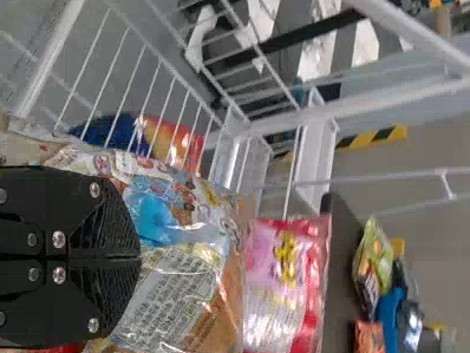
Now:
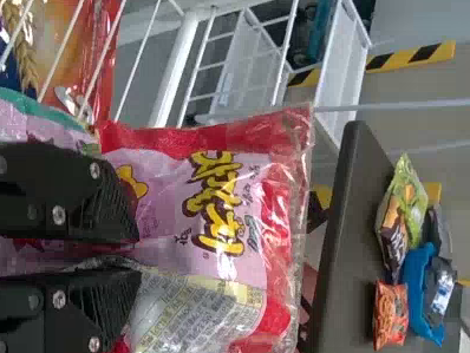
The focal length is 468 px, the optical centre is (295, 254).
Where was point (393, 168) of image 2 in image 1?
[363, 227]
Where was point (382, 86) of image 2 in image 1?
[350, 162]
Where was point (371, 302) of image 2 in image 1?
[352, 339]
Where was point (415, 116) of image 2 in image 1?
[379, 185]
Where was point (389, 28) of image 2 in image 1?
[352, 115]
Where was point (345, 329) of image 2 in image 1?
out of view
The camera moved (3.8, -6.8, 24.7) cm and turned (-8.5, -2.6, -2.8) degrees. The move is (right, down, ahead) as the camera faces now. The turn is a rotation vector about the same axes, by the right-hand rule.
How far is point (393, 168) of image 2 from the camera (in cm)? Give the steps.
Match in image 1: (363, 227)
Lens distortion: small
With the camera's turn undone = (363, 227) rotated by (8.5, 2.6, 2.8) degrees = (389, 160)
Parallax in y = 160 − 168 = -8 px, too small to triangulate
Estimated depth ≈ 130.7 cm
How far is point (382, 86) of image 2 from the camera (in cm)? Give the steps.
Match in image 1: (350, 162)
Lens distortion: small
With the camera's turn undone = (350, 162) rotated by (8.5, 2.6, 2.8) degrees = (381, 90)
Parallax in y = 90 − 86 = 4 px, too small to triangulate
Estimated depth ≈ 186.1 cm
